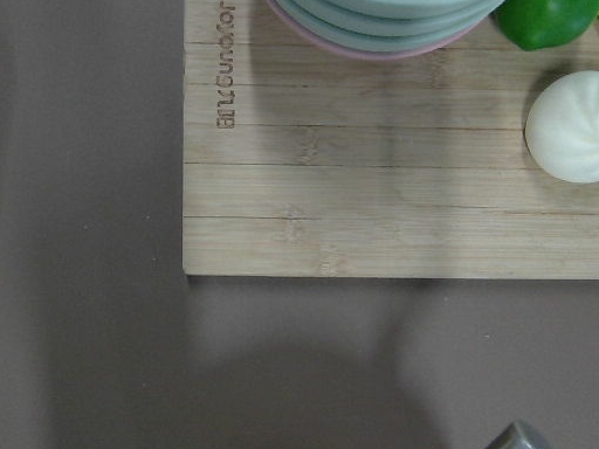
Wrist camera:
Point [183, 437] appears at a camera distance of 332 millimeters.
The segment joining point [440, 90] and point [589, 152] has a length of 83 millimeters.
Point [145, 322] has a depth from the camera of 325 millimeters.
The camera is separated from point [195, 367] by 329 millimeters.
